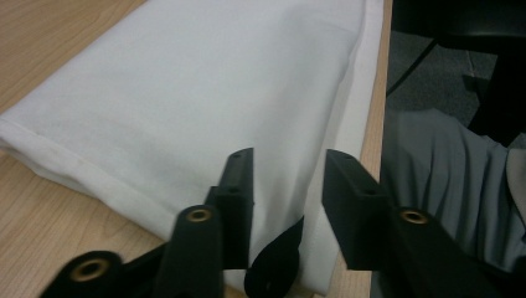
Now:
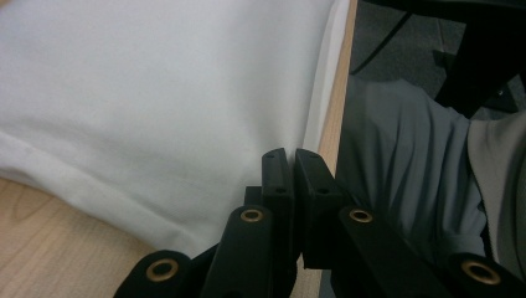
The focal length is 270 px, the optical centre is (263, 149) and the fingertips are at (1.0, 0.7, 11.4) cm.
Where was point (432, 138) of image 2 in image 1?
[468, 166]
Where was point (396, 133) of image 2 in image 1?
[430, 162]
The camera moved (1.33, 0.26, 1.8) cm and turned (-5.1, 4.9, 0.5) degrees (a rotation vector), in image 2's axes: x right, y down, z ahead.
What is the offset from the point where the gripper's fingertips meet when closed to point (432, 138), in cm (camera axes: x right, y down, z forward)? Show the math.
Match in image 1: (468, 166)
Lens distortion: small
Corrected for the turn = (468, 166) rotated by (5.1, -4.9, -0.5) degrees = (434, 140)
Shift in x = 434 - 432 = 2 px, too small to triangulate
Depth by eye ≈ 30.1 cm
Right of the camera ≈ 19.0 cm
Down from the camera ≈ -1.2 cm
From the fingertips = (right, down, depth) - fingertips = (19.0, -1.2, 30.1) - (1.0, 0.7, 11.4) = (18.0, -1.9, 18.7) cm
Between the fingers? no
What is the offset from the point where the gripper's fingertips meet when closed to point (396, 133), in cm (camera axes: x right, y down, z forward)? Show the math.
Match in image 1: (430, 162)
Lens distortion: small
Corrected for the turn = (430, 162) rotated by (5.1, -4.9, -0.5) degrees = (400, 137)
Shift in x = 400 - 396 = 4 px, too small to triangulate
Depth by eye ≈ 29.9 cm
Right of the camera = (x - centre x) * depth / focal length = (396 - 263) * 29.9 / 270 = 14.7 cm
Down from the camera = (y - centre y) * depth / focal length = (133 - 149) * 29.9 / 270 = -1.8 cm
From the fingertips = (right, down, depth) - fingertips = (14.7, -1.8, 29.9) - (1.0, 0.7, 11.4) = (13.7, -2.5, 18.5) cm
Between the fingers? no
